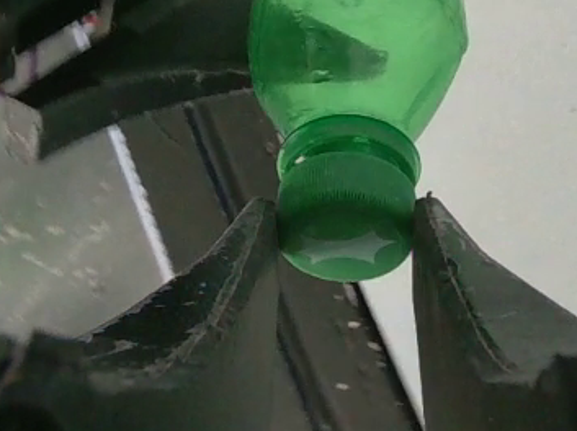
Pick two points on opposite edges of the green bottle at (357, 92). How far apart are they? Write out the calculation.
Actual size ≈ 4.8 cm
Edge pixels: (254, 80), (439, 102)
Size in the image = √((439 - 254)² + (102 - 80)²) = 186 px
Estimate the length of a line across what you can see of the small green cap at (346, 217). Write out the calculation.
Actual size ≈ 2.7 cm
Edge pixels: (346, 152), (346, 281)
Size in the image = 281 - 152 = 129 px
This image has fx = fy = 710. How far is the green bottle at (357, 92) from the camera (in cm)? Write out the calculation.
Depth = focal length × actual size / size in the image = 710 × 4.8 / 186 = 18.3 cm
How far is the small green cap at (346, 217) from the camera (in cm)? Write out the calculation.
Depth = focal length × actual size / size in the image = 710 × 2.7 / 129 = 14.9 cm
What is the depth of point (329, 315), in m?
0.430
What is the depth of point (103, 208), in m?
0.514
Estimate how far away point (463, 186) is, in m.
0.400
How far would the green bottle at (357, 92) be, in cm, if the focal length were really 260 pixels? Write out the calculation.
Depth = focal length × actual size / size in the image = 260 × 4.8 / 186 = 6.7 cm
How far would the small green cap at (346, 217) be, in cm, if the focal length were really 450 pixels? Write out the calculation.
Depth = focal length × actual size / size in the image = 450 × 2.7 / 129 = 9.4 cm
